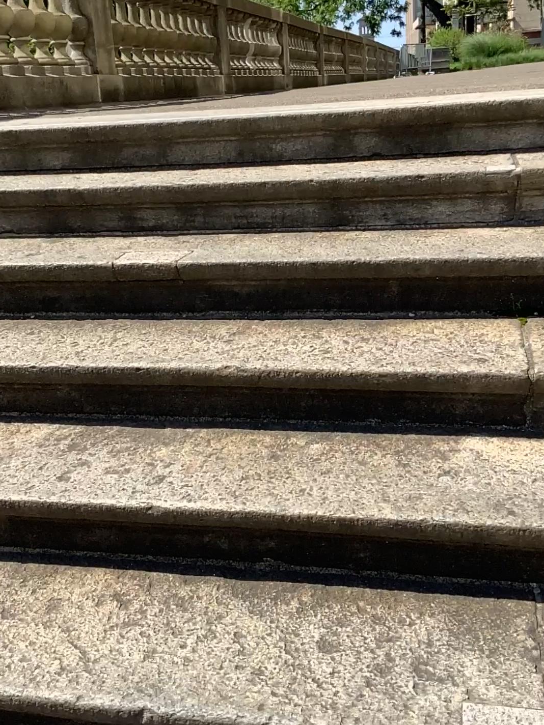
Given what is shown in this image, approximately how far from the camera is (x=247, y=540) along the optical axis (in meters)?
1.46

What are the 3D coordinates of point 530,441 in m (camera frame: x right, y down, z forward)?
(0.49, 0.15, 1.55)

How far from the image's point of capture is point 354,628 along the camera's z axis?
1307mm

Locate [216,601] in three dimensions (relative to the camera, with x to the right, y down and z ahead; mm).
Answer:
(-94, 408, 1402)

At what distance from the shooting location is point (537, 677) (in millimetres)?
1180

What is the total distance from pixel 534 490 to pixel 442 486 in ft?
0.50

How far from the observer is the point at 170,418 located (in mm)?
1785

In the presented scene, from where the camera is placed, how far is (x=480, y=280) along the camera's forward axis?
6.14 ft

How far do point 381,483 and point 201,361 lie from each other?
48 centimetres

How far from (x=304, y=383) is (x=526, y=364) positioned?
44 cm

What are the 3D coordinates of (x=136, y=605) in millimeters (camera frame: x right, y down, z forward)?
(-232, 416, 1409)

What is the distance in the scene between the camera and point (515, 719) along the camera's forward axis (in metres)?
1.11

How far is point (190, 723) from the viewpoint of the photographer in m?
1.21

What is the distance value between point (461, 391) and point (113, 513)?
27.8 inches

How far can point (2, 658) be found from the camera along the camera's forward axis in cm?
130

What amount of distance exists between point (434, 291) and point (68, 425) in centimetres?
89

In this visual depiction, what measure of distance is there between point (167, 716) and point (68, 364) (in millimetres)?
812

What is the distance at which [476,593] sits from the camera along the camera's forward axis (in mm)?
1373
